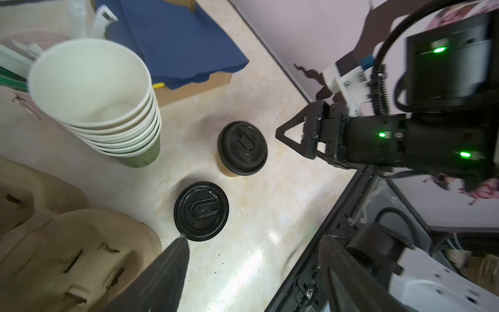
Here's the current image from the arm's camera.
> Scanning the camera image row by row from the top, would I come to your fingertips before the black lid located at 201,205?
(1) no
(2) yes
1
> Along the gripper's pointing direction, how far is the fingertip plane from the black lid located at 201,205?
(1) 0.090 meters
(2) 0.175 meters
2
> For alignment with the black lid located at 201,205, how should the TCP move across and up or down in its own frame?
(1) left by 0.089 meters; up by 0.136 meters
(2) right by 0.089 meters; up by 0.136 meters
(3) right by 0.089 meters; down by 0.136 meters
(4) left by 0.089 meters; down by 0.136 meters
4
